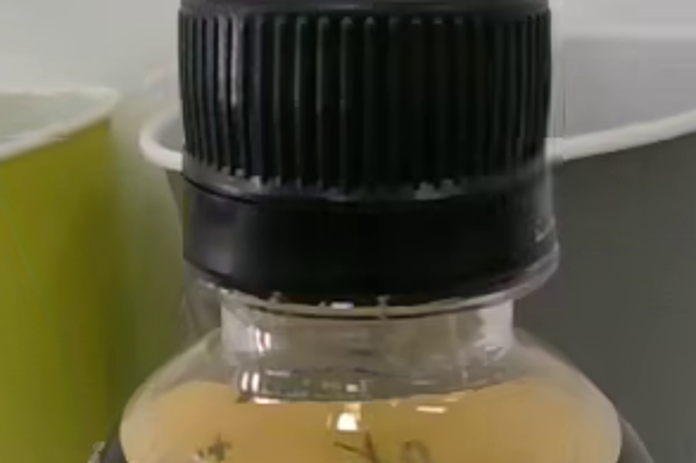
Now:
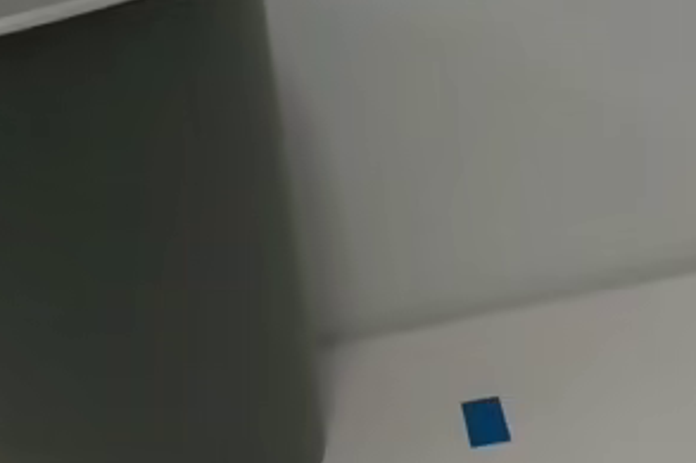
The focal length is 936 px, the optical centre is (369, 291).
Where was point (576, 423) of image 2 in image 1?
out of view
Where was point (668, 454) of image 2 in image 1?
out of view
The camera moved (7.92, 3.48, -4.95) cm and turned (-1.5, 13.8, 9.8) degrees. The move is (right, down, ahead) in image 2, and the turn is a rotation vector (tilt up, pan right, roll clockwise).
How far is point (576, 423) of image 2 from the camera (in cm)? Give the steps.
Same point in image 1: out of view, so can't triangulate
Estimated depth ≈ 43.0 cm
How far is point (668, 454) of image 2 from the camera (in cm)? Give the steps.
Same point in image 1: out of view, so can't triangulate
Estimated depth ≈ 40.0 cm
